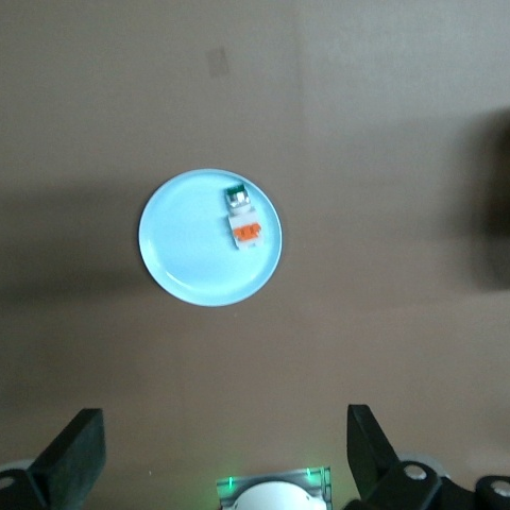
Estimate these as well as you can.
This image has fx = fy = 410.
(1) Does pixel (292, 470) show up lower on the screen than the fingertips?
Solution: Yes.
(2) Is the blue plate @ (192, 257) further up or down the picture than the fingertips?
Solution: Up.
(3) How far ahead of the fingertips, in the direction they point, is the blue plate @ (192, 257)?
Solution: Around 39.3 cm.
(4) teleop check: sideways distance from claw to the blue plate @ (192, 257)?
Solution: 7.3 cm to the left.
